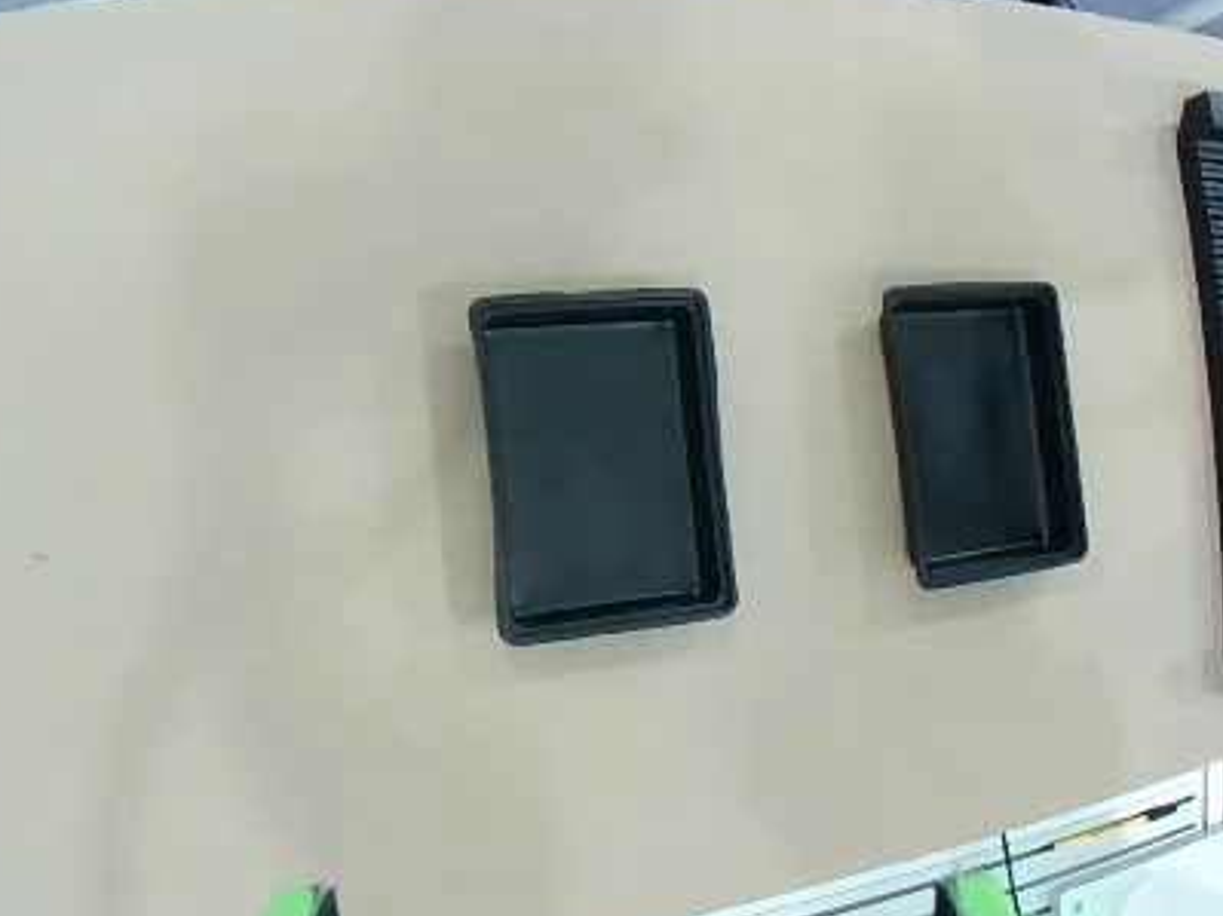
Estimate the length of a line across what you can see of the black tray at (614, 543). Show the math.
Actual size: about 18.8 cm
Edges: (588, 295), (618, 628)
Apparent size = sqrt((618 - 588)^2 + (628 - 295)^2) = 334 px
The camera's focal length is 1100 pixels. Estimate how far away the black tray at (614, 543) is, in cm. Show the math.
Depth = focal length * actual size / apparent size = 1100 * 18.8 / 334 = 61.9 cm
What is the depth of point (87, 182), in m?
0.540
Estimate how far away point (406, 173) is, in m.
0.594
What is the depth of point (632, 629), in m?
0.619
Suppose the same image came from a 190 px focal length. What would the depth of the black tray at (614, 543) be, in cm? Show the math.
Depth = focal length * actual size / apparent size = 190 * 18.8 / 334 = 10.7 cm
